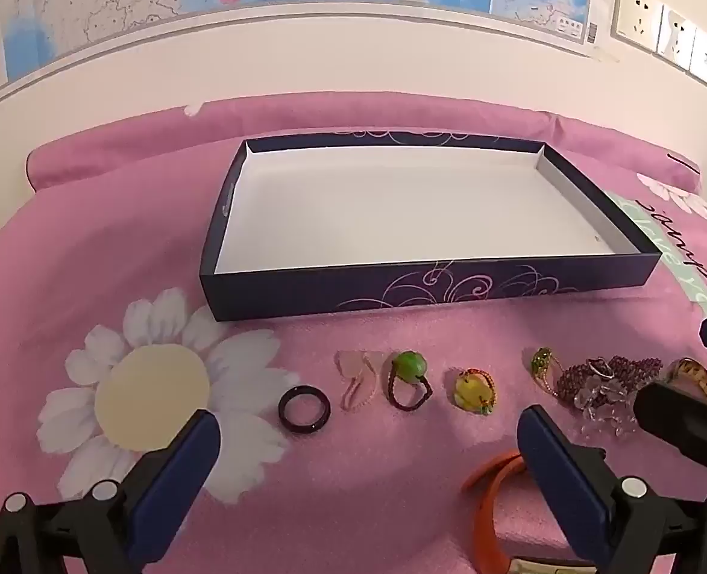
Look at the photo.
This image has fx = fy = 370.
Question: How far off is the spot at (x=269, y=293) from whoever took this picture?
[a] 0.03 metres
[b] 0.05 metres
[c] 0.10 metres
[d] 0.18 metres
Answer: [d]

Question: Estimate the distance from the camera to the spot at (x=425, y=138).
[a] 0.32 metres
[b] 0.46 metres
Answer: [a]

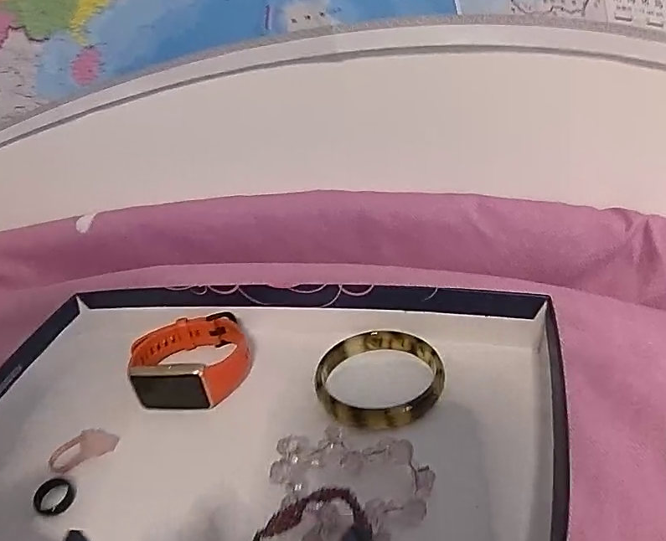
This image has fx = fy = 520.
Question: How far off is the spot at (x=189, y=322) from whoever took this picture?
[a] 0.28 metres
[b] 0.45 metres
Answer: [a]

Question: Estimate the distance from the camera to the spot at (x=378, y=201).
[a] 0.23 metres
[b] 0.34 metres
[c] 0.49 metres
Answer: [b]

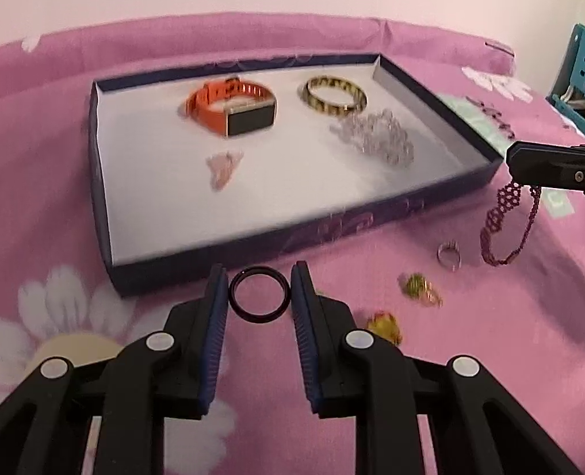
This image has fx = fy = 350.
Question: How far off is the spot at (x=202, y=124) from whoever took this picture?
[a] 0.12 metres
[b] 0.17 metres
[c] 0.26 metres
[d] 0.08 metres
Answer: [c]

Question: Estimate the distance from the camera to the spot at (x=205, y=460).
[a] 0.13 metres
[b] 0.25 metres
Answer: [a]

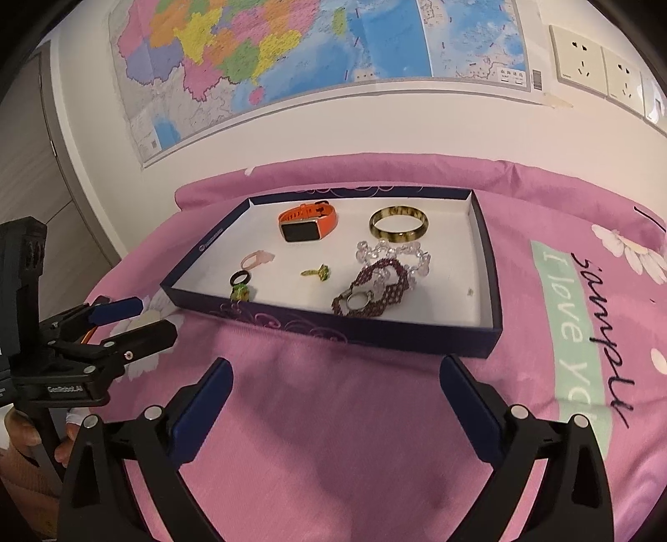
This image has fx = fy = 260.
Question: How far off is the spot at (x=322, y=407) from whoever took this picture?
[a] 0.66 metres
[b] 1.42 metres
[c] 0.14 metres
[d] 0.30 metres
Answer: [c]

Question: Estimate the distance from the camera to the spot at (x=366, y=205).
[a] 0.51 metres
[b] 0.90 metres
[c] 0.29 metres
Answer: [c]

